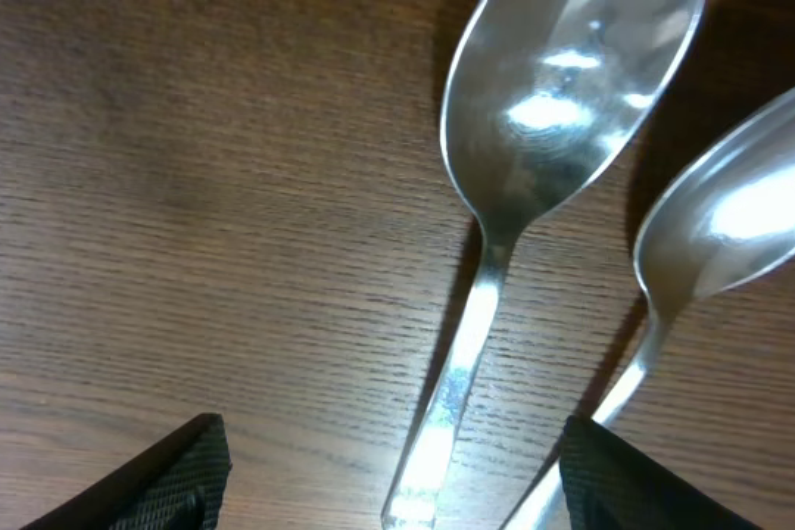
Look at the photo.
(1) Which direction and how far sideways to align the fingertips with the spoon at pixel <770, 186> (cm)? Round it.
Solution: 8 cm right.
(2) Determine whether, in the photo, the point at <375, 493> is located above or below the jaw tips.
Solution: Below.
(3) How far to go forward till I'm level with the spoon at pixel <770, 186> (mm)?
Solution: 25 mm.
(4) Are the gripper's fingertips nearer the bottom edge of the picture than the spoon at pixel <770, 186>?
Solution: Yes.
